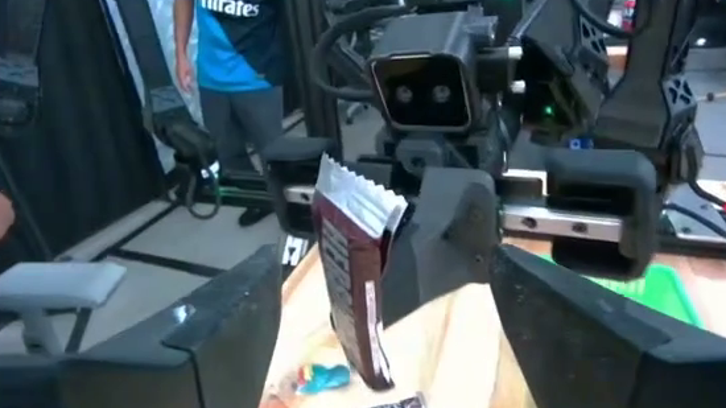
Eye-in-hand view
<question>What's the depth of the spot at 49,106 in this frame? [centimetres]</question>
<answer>201.5 centimetres</answer>
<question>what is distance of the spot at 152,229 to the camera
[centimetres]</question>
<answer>245.2 centimetres</answer>
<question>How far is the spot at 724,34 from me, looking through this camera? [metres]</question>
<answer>3.850 metres</answer>
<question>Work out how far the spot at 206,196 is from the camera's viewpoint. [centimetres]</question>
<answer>68.0 centimetres</answer>
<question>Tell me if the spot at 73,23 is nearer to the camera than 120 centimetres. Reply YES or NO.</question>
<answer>NO</answer>
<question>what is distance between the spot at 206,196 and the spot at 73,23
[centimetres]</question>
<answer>200.7 centimetres</answer>
